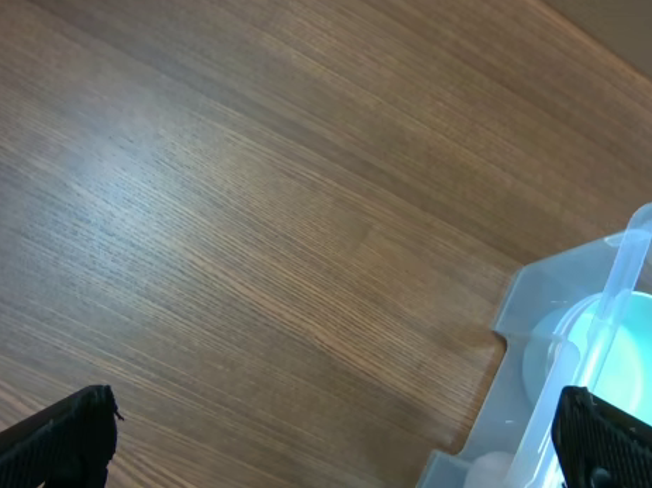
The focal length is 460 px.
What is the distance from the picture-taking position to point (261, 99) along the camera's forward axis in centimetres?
35.7

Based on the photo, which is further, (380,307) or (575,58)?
(575,58)

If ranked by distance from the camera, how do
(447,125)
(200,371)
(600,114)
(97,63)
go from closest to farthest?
(200,371) → (97,63) → (447,125) → (600,114)

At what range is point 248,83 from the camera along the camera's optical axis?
0.357 metres

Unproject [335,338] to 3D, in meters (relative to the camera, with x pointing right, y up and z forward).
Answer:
(0.007, -0.070, 0.337)

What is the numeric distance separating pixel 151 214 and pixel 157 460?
0.167 m

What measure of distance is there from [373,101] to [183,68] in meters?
0.150

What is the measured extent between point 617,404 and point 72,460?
0.391 metres

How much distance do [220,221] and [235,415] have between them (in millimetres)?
137

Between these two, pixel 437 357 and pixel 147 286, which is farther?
pixel 437 357

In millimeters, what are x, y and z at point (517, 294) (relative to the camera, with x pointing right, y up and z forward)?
(154, -41, 363)

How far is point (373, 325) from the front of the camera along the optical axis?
344 millimetres

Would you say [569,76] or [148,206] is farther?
[569,76]

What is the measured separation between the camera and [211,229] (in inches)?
13.12

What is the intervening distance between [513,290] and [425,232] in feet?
0.286

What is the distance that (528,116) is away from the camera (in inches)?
15.75

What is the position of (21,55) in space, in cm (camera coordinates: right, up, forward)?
(-21.6, 13.4, 32.9)

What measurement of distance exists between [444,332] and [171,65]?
0.959 ft

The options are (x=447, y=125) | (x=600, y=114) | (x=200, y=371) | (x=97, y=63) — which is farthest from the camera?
(x=600, y=114)

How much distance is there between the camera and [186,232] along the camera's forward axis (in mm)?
330

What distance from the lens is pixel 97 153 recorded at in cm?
32.7

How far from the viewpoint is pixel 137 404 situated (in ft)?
1.005

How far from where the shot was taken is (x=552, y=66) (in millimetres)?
414
